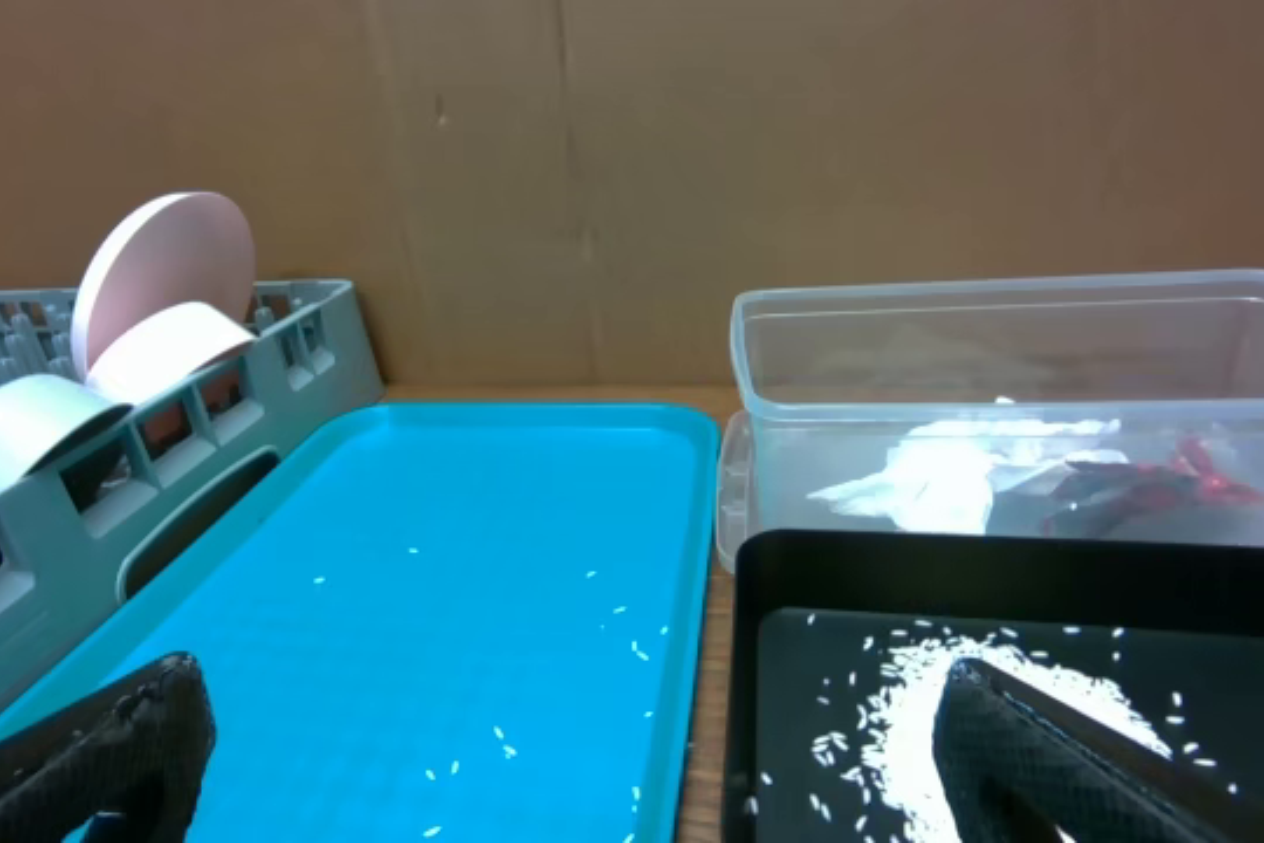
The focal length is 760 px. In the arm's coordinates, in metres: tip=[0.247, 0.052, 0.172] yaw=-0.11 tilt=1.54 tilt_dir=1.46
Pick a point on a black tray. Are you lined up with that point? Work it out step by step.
Black tray: at (1218, 607)
Going straight down, the gripper lands: below the picture
Gap right in the picture ≈ 0.260 m
Gap up in the picture ≈ 0.185 m
Picture right, in the arm's axes = (cos(yaw), sin(yaw)) = (cos(-0.11), sin(-0.11)) = (0.994, -0.110)
Picture up, in the arm's axes = (-sin(yaw), cos(yaw)) = (0.110, 0.994)
Move = gap right * picture right + gap up * picture up = 0.260 * (0.994, -0.110) + 0.185 * (0.110, 0.994) = (0.279, 0.155) m
Goal = tip + move = (0.247, 0.052) + (0.279, 0.155) = (0.526, 0.207) m
Distance to move = sqrt(0.279^2 + 0.155^2) = 0.319 m
Lined up (within 0.02 m)? 0.319 >= 0.02, so no
